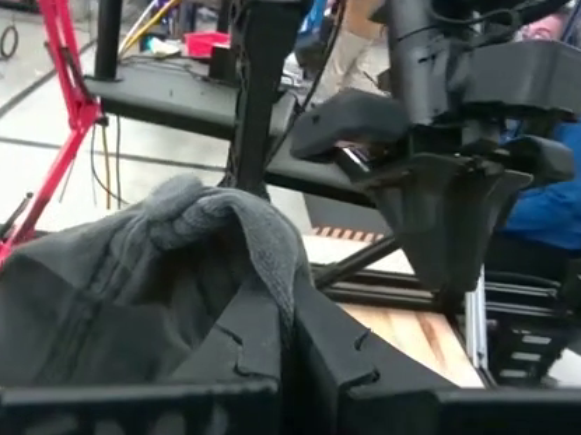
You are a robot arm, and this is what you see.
Does pixel x=286, y=41 fall at a range of less than 74 cm from the camera? Write 1 for yes and 0 for no. Answer: 1
How far does the camera sit from pixel x=350, y=321 in centimetres? Answer: 8.1 cm.
distance camera pixel x=424, y=251
Use centimetres. Answer: 27.0 cm.
Does pixel x=179, y=169 appear closer to the camera than pixel x=472, y=77 in this picture? Write 1 for yes and 0 for no. Answer: 0
Depth reading at pixel x=352, y=139 in centimetres? Answer: 23.4 cm.
